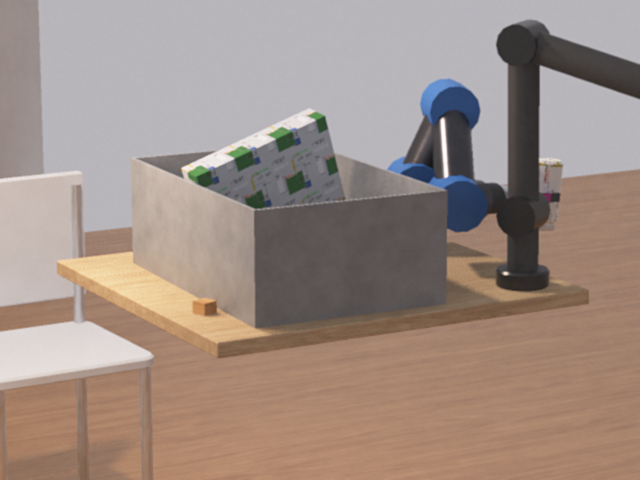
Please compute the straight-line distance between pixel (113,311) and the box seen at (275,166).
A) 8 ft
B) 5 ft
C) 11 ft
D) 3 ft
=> C) 11 ft
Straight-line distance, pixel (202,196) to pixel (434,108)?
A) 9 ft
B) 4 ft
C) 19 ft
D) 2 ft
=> D) 2 ft
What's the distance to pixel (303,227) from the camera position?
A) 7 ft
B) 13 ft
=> B) 13 ft
